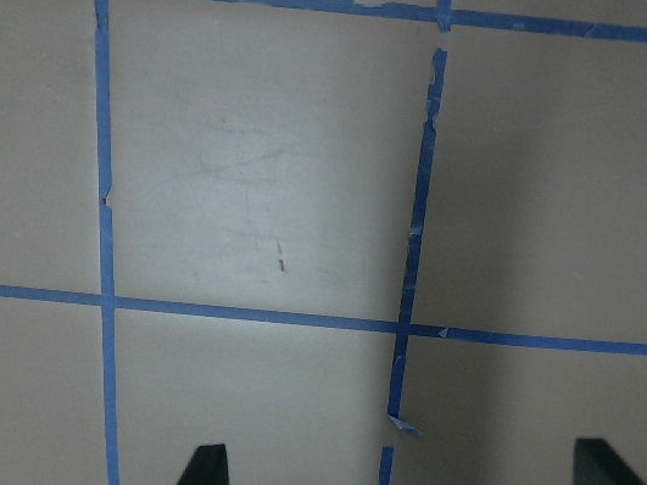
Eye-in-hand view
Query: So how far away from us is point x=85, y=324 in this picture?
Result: around 47.5cm
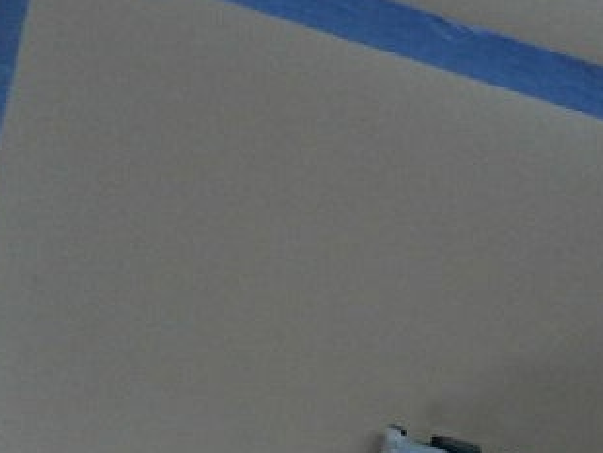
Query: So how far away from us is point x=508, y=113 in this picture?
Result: around 18.3cm
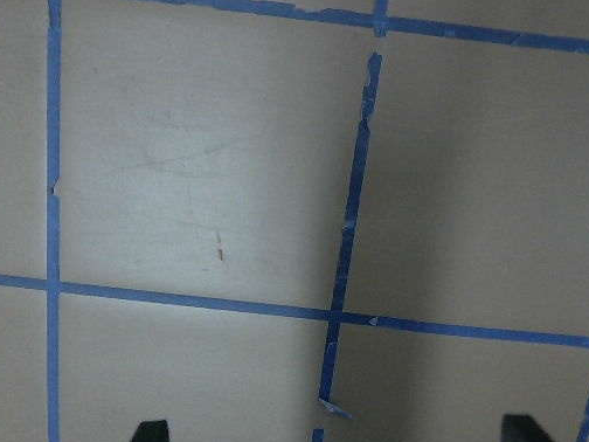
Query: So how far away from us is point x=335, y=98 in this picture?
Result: around 41.9cm
